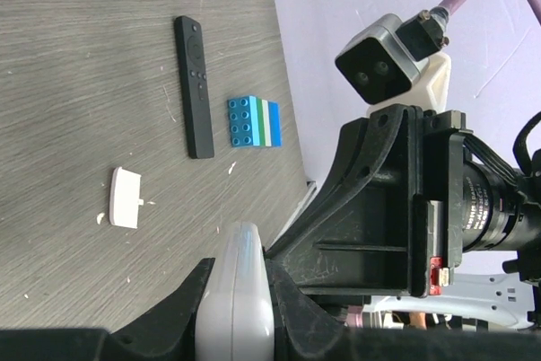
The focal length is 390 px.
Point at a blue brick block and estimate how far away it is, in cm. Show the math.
Position in the image: (253, 112)
Opposite edges: (252, 96), (256, 145)
Apparent span = √((256 - 252)² + (145 - 96)²) = 49 px
Physical span ≈ 6.4 cm
Distance = focal length × physical span / apparent span = 390 × 6.4 / 49 = 50.9 cm
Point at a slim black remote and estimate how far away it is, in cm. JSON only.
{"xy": [192, 69], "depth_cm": 41.6}
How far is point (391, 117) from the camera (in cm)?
19.9
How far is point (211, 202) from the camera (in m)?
0.467
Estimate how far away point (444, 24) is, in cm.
21.9
